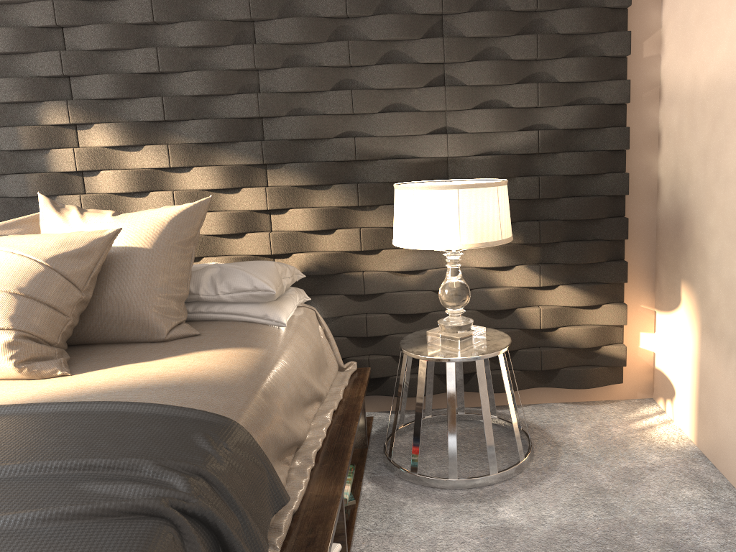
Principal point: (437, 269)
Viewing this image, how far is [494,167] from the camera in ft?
9.07

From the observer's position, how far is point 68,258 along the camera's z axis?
195cm

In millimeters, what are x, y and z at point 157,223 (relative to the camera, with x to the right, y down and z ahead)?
(-979, -160, 2214)

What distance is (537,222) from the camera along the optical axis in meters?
2.82

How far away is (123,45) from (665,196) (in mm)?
2406

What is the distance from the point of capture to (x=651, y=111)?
9.31 feet

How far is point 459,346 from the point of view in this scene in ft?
7.87

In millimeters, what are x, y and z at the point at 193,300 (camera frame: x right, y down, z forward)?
(-926, 118, 2401)

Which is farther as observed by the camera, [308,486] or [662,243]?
[662,243]

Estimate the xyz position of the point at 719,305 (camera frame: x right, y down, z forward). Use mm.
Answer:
(1032, 130, 2318)

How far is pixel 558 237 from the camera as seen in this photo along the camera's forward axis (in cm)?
285

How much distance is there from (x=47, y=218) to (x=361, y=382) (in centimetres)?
133

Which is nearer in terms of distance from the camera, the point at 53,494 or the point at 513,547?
the point at 53,494

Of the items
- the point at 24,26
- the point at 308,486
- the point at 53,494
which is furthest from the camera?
the point at 24,26

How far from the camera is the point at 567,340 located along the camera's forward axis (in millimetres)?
2933

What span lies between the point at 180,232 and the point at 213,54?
894mm

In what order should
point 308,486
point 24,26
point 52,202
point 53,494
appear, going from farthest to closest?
point 24,26
point 52,202
point 308,486
point 53,494

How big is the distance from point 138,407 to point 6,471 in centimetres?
33

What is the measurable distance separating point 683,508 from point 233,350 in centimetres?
159

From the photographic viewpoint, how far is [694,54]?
244cm

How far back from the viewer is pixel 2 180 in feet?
9.01

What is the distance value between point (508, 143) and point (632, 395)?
1362 mm
